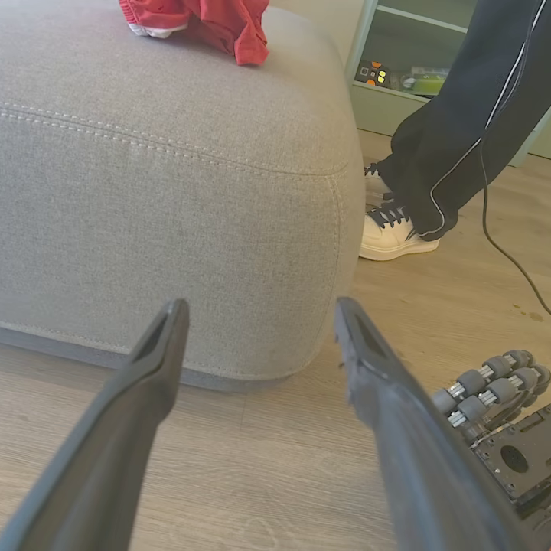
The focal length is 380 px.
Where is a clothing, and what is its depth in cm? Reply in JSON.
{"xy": [510, 71], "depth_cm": 58.3}
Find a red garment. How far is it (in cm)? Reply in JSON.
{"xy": [222, 21], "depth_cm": 35.2}
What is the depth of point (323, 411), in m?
0.516
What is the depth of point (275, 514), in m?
0.404
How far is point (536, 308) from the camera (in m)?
0.825
